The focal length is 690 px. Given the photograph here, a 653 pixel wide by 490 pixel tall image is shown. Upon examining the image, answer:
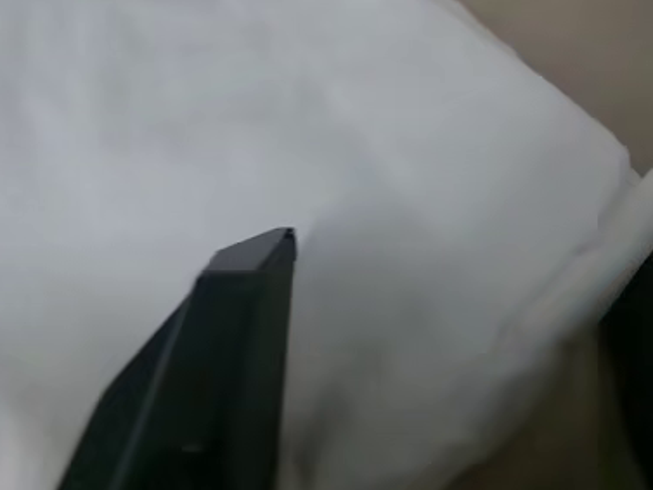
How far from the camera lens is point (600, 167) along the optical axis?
0.090m

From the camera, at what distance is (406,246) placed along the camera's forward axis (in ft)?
0.315

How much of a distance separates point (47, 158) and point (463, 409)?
0.306 ft

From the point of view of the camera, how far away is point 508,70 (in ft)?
0.347

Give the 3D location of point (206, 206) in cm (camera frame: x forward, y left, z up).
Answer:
(11.5, 2.0, 0.6)

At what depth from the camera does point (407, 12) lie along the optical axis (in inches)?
4.64

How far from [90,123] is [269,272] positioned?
72 mm

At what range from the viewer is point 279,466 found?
0.280 ft

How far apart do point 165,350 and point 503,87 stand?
0.066 meters

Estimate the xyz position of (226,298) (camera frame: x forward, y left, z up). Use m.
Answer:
(0.075, 0.011, -0.006)

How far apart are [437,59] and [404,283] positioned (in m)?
0.041

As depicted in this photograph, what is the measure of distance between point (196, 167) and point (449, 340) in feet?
0.185

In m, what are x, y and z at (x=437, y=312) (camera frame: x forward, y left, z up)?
(0.088, -0.014, -0.009)

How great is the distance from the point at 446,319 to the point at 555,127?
0.034 metres

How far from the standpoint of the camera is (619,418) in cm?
8.1

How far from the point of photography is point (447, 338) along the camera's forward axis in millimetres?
86

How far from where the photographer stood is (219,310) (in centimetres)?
7.4

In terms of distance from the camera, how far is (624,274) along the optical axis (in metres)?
0.078
